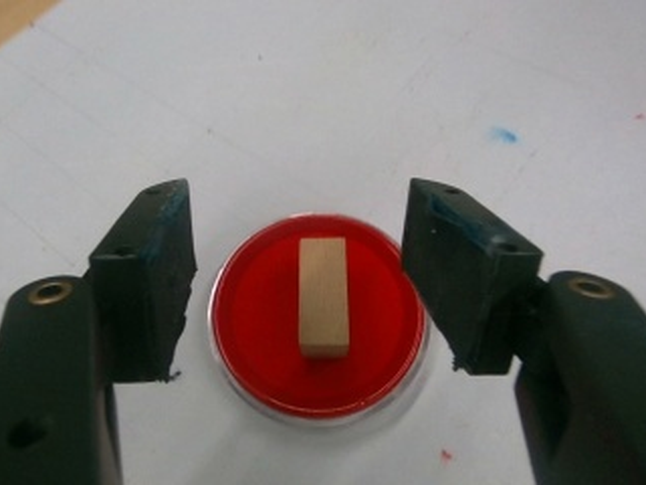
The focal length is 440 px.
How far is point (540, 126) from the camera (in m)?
0.20
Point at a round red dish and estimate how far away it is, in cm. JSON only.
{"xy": [313, 389], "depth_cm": 14.6}
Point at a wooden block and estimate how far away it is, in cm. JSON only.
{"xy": [326, 332], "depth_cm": 13.0}
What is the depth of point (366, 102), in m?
0.21
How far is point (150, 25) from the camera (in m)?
0.26
